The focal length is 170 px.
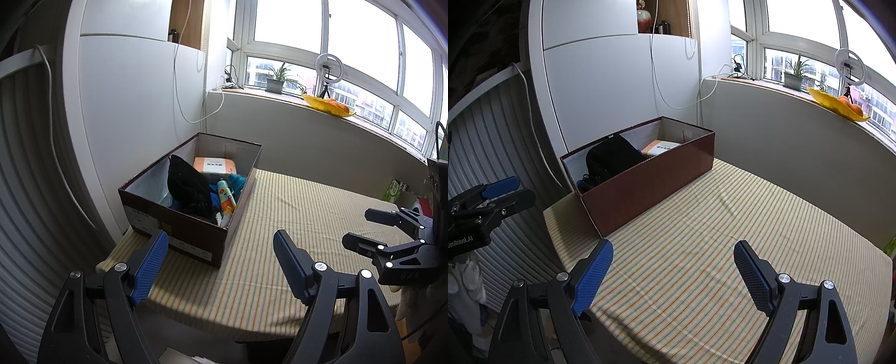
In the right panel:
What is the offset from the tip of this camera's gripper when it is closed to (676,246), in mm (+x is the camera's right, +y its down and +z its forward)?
(5, 42, 121)

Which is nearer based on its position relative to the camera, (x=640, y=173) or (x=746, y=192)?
(x=640, y=173)

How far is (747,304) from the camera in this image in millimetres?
172

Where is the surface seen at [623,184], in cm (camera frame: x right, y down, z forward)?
(-6.8, -1.4, 23.5)

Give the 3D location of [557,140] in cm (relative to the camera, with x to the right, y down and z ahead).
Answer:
(-30.7, -14.4, 37.3)

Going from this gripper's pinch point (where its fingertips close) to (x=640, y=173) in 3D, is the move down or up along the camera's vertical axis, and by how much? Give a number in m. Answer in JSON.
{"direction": "up", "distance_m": 0.067}

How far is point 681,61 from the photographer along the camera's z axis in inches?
20.69

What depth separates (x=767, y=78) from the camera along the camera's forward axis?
94.4cm

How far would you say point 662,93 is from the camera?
0.550 m

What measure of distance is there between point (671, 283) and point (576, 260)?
0.154 m

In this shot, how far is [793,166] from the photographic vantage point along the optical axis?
0.537 metres

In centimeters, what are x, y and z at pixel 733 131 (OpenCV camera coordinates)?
(25.9, -26.4, 66.5)

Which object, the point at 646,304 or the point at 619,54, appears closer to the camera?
the point at 646,304

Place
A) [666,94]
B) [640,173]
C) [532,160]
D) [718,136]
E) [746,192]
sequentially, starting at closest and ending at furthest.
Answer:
[640,173] < [746,192] < [532,160] < [666,94] < [718,136]

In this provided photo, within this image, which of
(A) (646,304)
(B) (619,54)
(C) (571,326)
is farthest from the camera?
(B) (619,54)

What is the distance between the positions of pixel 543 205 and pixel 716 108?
802 millimetres

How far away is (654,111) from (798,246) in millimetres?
589

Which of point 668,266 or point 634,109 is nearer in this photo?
point 668,266

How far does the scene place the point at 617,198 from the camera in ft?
0.779

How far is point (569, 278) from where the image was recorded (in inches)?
2.56

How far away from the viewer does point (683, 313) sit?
0.173 m

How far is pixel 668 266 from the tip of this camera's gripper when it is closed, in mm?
116

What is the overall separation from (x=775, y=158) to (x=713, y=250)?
534 millimetres

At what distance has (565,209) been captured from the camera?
1.046ft

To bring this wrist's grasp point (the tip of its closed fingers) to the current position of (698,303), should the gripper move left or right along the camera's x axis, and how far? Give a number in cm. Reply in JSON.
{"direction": "right", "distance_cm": 3.2}

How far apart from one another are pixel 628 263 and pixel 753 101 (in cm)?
65.6

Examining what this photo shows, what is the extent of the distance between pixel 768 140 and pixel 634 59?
1.832 ft
